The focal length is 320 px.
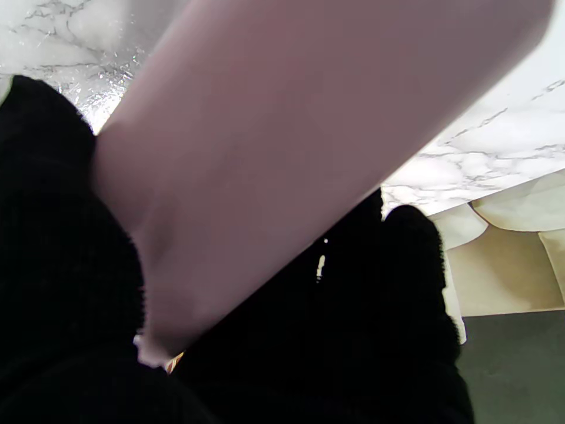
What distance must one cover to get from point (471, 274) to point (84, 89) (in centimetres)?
56.3

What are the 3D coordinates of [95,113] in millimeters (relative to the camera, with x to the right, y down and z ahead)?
(-151, -79, 251)

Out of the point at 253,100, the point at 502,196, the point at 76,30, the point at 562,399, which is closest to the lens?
the point at 253,100

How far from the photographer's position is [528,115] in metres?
0.27

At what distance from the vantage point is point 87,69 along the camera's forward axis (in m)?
0.21

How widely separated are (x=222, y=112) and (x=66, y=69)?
20.5cm

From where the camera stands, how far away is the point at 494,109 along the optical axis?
0.26 meters

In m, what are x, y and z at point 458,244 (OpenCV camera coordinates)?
(0.288, 0.054, 0.546)

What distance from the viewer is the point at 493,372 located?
0.46 meters

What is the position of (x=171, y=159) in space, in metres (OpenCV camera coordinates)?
(-0.028, -0.013, 0.079)

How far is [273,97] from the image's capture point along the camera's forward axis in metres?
0.07

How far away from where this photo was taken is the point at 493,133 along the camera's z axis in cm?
29.1

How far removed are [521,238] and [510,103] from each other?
1.047 ft

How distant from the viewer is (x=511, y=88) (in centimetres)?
24.4

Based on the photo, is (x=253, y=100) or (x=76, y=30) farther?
(x=76, y=30)

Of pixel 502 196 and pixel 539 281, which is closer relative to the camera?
pixel 539 281

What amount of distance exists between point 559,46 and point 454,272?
1.317 feet

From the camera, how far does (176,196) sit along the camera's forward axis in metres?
0.08

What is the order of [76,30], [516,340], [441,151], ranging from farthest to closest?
[516,340], [441,151], [76,30]

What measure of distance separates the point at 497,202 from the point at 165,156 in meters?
0.56

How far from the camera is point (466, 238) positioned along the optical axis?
537mm

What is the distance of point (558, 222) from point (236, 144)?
540mm

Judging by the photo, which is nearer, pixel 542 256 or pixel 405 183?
pixel 405 183
